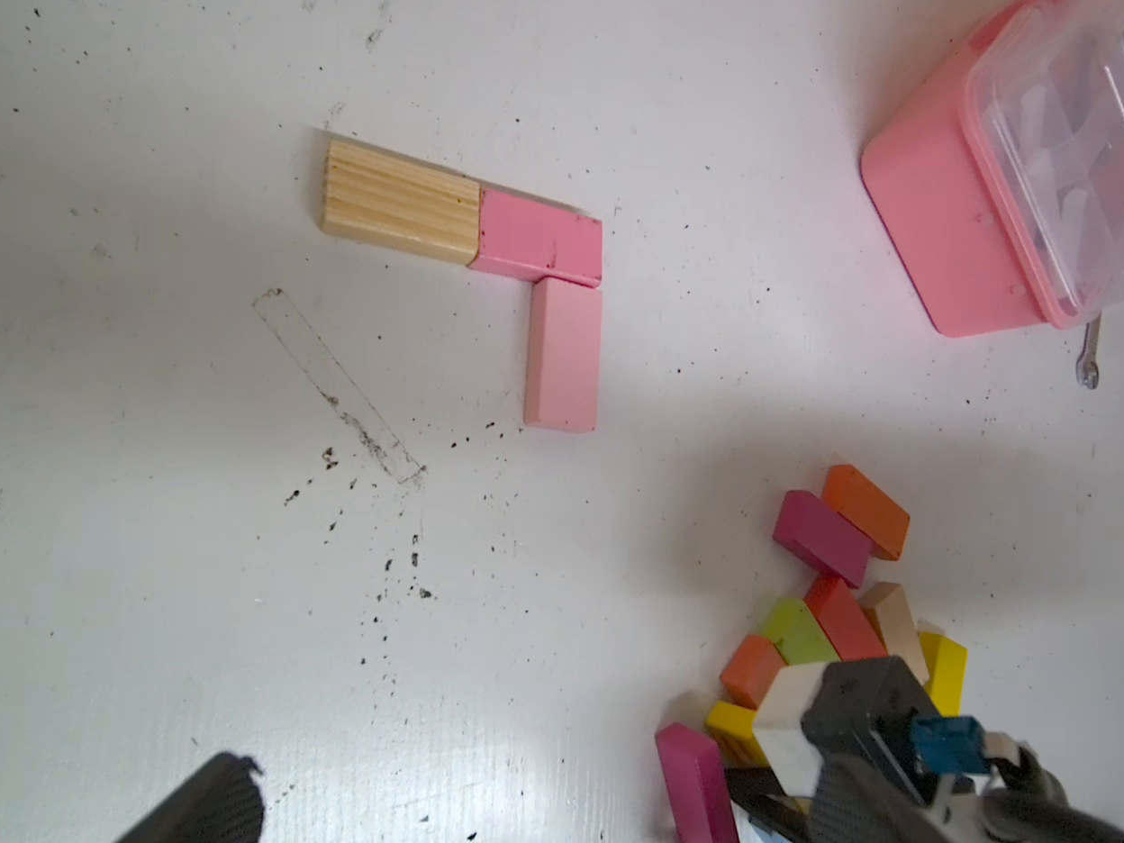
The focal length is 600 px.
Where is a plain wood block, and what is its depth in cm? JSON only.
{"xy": [402, 204], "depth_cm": 23.4}
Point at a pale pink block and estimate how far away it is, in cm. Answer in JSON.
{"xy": [564, 358], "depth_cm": 26.1}
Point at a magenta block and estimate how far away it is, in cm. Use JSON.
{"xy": [816, 530], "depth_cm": 32.6}
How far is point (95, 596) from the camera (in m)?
0.193
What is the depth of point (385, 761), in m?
0.229
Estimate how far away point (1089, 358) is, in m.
0.510
